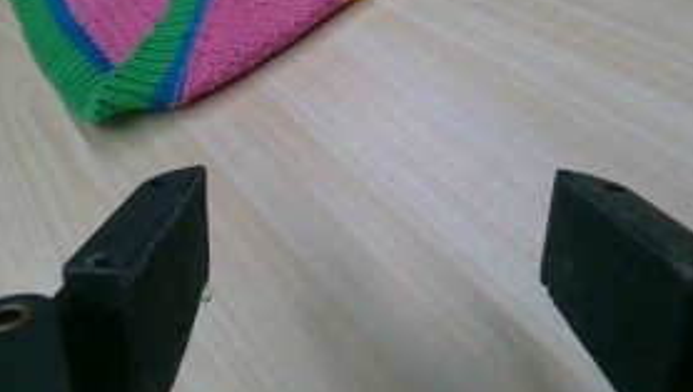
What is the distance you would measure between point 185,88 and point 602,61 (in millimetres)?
130

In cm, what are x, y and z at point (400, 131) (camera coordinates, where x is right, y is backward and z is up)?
(1.6, -16.1, 1.9)

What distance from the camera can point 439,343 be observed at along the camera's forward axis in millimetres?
129

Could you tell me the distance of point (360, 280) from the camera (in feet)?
0.46

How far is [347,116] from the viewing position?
0.551 feet

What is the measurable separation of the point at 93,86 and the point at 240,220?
0.08 metres

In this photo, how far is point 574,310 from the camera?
91 millimetres

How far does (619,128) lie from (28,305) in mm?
141

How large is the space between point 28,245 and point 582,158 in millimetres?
167

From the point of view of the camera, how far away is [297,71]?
7.17 inches

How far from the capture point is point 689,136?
141 mm

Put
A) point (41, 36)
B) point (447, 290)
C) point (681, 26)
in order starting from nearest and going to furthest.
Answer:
point (447, 290) → point (681, 26) → point (41, 36)

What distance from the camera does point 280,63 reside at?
0.609 feet

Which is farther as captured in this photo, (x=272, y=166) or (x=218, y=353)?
(x=272, y=166)

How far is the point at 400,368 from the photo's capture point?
0.13 metres

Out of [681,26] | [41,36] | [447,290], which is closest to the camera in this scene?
[447,290]

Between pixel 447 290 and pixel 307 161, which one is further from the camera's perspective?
pixel 307 161

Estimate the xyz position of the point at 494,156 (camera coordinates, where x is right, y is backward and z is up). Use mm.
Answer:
(40, -150, 11)

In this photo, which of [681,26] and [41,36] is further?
[41,36]

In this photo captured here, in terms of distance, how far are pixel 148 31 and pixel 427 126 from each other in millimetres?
119

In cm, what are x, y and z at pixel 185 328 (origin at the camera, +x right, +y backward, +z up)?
(-2.5, -8.5, -2.0)

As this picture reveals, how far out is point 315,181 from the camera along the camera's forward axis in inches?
6.22

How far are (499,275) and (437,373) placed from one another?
0.03 m
